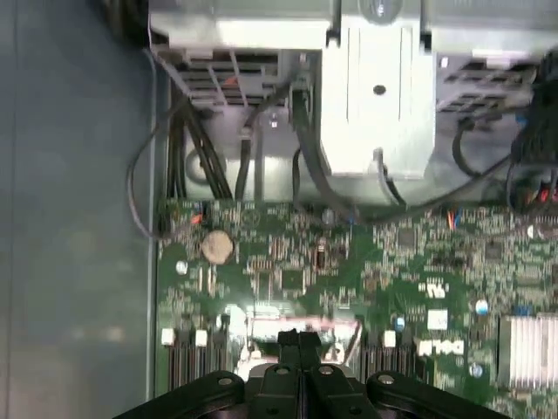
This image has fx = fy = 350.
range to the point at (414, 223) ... 22.7 centimetres.
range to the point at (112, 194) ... 16.8 centimetres.
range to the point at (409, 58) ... 14.4 centimetres.
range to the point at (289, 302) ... 22.7 centimetres.
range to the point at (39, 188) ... 11.4 centimetres.
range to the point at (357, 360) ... 22.6 centimetres.
